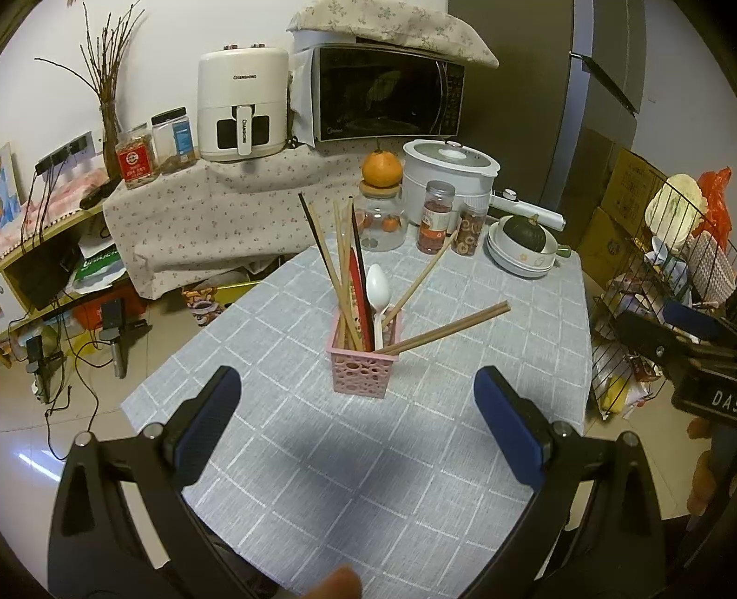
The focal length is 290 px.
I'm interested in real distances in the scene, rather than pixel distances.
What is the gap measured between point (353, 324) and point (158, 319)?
75.6cm

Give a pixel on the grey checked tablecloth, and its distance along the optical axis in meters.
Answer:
(323, 461), 0.296 meters

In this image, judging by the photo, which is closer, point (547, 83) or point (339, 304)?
point (339, 304)

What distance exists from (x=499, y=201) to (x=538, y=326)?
1.056 ft

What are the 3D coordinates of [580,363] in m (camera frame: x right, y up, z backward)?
(0.387, -0.120, -0.406)

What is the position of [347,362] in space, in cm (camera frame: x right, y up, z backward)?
(-2.2, -7.0, -31.0)

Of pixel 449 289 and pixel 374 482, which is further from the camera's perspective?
pixel 449 289

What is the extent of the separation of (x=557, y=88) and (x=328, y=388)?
3.134 feet

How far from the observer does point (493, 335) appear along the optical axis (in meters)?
0.451

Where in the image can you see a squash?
(524, 231)

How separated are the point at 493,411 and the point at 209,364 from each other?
1.308 feet

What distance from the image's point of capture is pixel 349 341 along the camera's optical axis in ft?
1.129

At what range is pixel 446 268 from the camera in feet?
1.860

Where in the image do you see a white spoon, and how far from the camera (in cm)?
[378, 289], 31.9 cm

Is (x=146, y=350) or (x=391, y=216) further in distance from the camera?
(x=146, y=350)

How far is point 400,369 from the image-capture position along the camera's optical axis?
15.65 inches

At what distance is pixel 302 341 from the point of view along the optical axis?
0.418m

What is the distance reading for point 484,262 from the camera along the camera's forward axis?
0.592 m

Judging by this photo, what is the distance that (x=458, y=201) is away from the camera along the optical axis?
22.34 inches

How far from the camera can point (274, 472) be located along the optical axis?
0.278 metres

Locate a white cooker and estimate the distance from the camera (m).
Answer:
(450, 178), 0.539 m

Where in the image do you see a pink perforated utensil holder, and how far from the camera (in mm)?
(364,369), 315 mm
